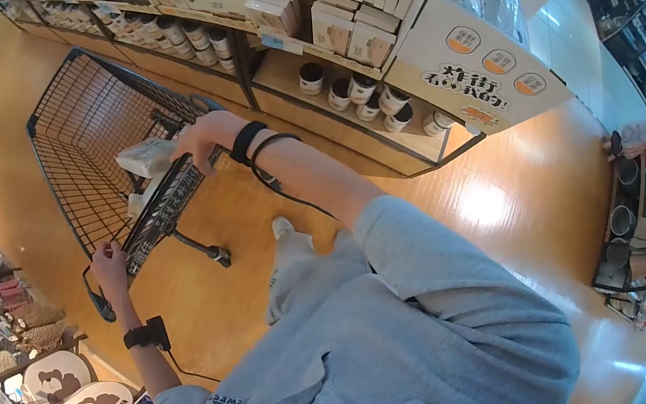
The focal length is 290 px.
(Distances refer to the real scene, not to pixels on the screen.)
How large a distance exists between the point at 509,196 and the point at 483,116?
3.771ft

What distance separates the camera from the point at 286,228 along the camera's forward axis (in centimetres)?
143.3

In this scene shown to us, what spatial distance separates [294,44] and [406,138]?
2.068 feet

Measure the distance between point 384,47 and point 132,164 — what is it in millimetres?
893

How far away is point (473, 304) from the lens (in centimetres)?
19.9

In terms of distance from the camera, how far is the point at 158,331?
456mm

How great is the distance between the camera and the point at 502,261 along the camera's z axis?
1596mm

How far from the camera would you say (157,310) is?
157.0 cm

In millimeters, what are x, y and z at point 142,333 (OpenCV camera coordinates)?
(-334, 261, 438)

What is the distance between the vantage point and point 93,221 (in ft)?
2.252

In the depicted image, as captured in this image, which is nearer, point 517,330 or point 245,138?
point 517,330

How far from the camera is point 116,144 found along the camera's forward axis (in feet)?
3.480

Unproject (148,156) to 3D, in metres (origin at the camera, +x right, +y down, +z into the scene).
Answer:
(-0.603, -0.153, 0.869)

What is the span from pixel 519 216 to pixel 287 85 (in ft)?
5.431

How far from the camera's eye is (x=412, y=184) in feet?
5.127

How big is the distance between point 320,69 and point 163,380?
41.80 inches

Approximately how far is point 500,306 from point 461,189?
62.04 inches

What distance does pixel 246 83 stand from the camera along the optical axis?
3.741 feet

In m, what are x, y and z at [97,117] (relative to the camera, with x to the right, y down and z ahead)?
(-1.051, -0.387, 1.020)
